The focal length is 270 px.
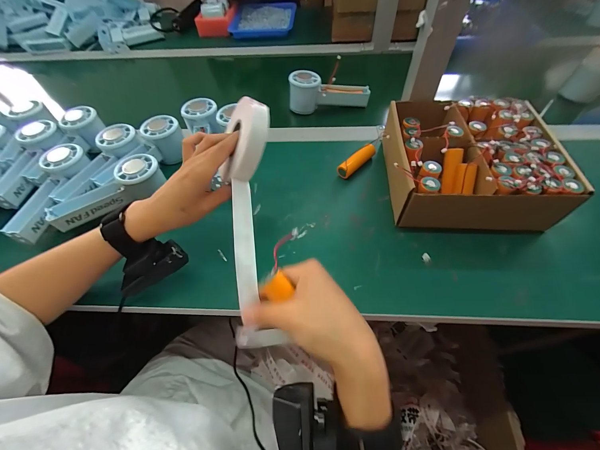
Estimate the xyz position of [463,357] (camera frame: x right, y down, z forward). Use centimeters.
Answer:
(45.3, 36.7, 74.0)

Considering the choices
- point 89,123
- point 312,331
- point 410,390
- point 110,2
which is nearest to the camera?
point 312,331

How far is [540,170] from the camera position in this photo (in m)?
0.304

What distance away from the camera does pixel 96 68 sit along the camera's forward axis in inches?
35.04

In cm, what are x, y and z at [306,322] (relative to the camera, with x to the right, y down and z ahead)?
(0.4, 7.0, 19.3)

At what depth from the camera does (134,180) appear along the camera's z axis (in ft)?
1.185

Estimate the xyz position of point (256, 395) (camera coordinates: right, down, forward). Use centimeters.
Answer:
(-6.2, 24.7, 38.7)

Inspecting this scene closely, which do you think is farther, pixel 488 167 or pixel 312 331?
pixel 488 167

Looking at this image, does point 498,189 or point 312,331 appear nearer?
point 312,331

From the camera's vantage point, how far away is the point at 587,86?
0.488 meters

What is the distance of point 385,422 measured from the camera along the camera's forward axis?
0.175 metres

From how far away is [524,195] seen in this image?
0.297 metres

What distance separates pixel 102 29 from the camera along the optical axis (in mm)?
746

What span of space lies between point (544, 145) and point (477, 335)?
2.003 feet

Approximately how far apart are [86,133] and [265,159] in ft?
1.001

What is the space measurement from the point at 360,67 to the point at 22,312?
2.692 feet

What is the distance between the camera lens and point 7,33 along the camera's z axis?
29.39 inches

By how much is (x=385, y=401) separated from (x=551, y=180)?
0.305m

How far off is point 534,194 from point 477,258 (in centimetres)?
9.2

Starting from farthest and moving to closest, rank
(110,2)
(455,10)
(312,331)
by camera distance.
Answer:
(110,2) → (455,10) → (312,331)

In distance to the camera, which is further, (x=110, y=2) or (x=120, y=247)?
(x=110, y=2)

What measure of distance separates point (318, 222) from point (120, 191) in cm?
27.8

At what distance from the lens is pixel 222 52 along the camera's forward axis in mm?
715
